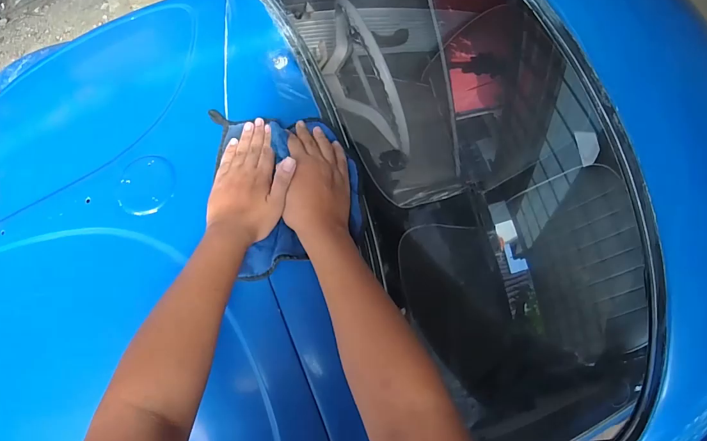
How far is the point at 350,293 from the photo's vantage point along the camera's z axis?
40.1 cm

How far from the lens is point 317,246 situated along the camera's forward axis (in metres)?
0.469

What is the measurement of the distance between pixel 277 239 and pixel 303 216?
0.055m

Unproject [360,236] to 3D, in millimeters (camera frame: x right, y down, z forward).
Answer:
(9, 21, 528)

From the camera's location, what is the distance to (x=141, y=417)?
0.234m

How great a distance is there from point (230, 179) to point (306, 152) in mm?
107

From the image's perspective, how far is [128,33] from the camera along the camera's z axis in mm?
654

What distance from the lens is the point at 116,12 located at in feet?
5.266

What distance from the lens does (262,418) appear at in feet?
1.557

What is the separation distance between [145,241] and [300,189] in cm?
23.2

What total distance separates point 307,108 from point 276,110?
0.158 ft

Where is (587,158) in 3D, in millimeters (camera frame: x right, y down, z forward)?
(252, -73, 361)

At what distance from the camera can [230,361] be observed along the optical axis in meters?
0.507

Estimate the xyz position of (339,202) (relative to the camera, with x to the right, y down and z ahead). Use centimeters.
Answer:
(-1.8, -2.3, 50.9)

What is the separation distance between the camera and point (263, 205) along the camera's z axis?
481 mm

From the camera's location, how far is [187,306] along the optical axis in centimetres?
32.4
